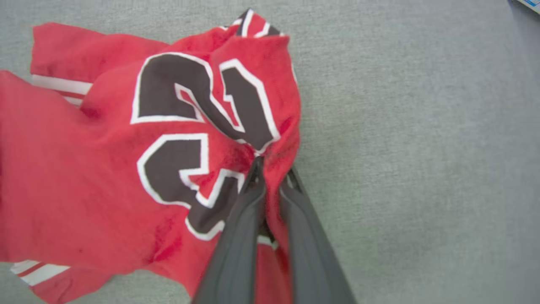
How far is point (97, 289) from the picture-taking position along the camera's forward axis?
14.2 centimetres

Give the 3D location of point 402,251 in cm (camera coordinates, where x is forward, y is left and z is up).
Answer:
(14.0, -9.3, -7.1)

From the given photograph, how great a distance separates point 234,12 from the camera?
0.512 feet

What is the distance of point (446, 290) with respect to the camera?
5.40 inches

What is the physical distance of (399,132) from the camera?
0.145 m

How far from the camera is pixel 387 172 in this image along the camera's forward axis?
0.471ft

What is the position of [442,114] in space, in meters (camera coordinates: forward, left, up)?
(0.146, -0.127, 0.026)

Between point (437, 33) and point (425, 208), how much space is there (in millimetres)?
134

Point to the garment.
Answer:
(84, 181)

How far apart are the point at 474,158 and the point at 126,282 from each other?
0.266 m

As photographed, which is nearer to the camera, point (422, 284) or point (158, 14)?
point (422, 284)

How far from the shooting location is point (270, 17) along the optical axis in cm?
15.5

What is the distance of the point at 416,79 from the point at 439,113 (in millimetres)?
30

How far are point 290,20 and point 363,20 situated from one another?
5.6cm

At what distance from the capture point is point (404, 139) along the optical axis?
145 mm

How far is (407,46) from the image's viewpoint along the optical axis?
15.2 centimetres
